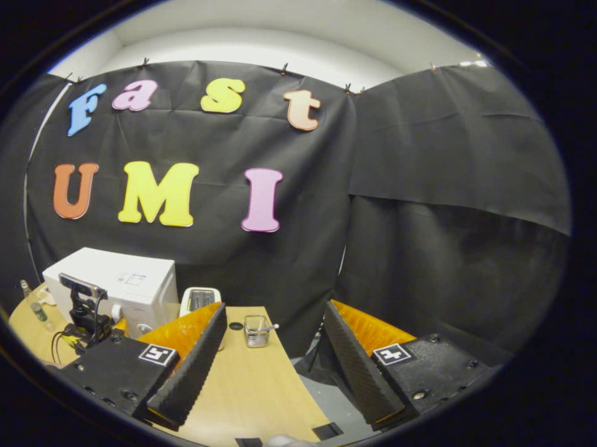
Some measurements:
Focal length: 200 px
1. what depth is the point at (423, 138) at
574 millimeters
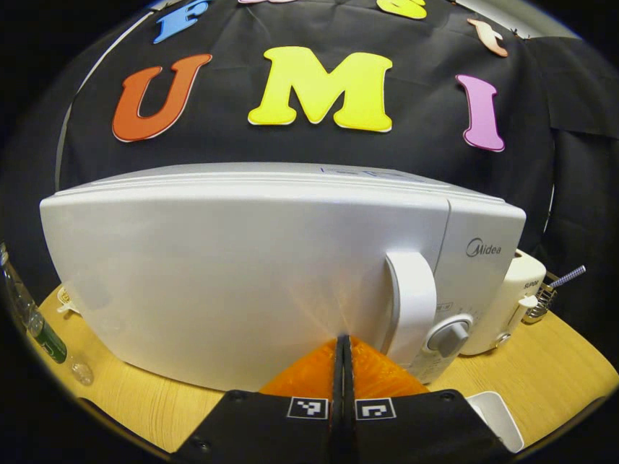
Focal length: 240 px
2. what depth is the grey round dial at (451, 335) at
126 millimeters
